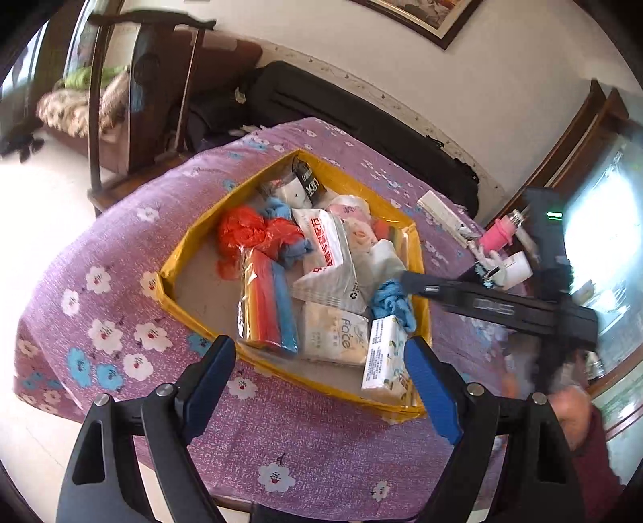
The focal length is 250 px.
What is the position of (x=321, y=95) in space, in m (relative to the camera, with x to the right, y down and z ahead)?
(0.006, -1.149, 1.327)

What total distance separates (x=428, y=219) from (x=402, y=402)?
508 millimetres

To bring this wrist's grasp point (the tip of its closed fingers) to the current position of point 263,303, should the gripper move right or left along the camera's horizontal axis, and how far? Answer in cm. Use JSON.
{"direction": "left", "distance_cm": 3.9}

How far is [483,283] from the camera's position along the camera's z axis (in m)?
0.39

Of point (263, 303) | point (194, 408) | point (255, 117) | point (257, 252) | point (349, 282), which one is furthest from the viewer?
point (255, 117)

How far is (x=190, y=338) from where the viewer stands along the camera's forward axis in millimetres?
153

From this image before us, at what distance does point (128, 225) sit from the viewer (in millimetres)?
172

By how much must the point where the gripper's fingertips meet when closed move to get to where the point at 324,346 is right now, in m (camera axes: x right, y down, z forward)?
(0.003, 0.024, 0.056)

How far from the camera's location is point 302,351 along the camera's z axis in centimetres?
18.0

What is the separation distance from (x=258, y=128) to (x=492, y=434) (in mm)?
1672

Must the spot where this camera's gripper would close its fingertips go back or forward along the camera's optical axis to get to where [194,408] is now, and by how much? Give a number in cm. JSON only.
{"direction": "back", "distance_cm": 6.6}

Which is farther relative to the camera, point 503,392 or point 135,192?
point 503,392

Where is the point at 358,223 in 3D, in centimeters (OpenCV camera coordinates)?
(4.9, -6.0, 31.1)

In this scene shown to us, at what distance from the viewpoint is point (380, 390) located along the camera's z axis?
6.52 inches

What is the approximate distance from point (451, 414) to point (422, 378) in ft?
0.09

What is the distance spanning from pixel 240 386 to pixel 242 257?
0.10 meters

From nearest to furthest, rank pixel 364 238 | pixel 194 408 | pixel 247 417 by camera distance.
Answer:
pixel 194 408 < pixel 247 417 < pixel 364 238

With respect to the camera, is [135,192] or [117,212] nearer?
[117,212]

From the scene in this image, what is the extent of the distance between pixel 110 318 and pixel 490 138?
2228 millimetres

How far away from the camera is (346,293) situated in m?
0.22

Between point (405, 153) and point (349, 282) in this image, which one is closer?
point (349, 282)

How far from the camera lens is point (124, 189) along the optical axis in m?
0.51

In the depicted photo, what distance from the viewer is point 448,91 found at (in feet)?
4.16

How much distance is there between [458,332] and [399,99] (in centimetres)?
175.0

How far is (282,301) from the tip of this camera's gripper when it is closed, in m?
0.06

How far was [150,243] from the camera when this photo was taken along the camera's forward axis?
0.576ft

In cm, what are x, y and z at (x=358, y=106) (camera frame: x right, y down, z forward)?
(25.1, -108.8, 136.2)
